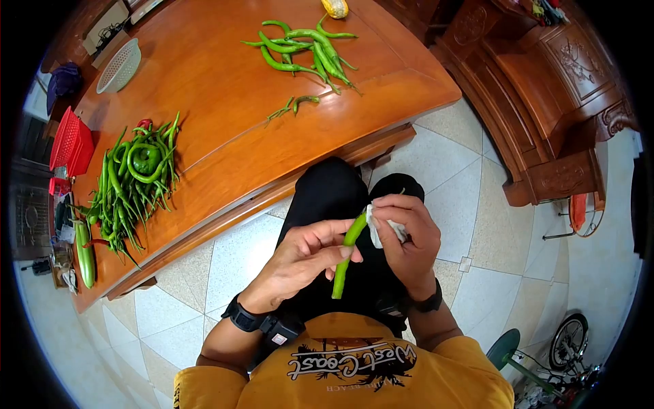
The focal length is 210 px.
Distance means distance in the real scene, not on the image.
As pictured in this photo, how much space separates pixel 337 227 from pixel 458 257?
2.864 feet

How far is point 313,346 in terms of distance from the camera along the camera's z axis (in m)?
0.23

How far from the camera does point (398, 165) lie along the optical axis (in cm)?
85.5

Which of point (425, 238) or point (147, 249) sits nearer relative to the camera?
point (425, 238)

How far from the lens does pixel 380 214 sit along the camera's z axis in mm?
218

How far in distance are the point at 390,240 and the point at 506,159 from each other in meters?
1.07

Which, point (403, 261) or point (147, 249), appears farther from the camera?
point (147, 249)

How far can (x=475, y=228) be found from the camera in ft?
2.80

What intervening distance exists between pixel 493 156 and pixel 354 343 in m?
1.21

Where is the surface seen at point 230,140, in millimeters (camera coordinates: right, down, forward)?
(-146, -95, 276)

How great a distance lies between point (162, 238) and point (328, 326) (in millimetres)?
318

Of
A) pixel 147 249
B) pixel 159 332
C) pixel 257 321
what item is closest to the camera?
pixel 257 321

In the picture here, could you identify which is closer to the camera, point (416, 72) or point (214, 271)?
point (416, 72)

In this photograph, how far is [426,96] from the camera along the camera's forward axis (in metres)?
0.29

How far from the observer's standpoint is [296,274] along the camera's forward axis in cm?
19.9

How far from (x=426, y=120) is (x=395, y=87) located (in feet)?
2.38

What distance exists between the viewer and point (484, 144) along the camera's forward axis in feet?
2.93

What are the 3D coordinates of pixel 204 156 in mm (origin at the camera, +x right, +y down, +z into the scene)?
(-190, -73, 274)

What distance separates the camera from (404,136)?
511mm

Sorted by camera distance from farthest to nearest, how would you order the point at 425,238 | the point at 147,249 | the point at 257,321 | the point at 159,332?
the point at 159,332 → the point at 147,249 → the point at 257,321 → the point at 425,238

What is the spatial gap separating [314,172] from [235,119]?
17.7cm

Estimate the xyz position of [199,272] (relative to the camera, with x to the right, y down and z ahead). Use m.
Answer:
(-0.584, 0.304, 0.782)

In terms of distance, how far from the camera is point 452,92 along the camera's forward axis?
0.29 meters
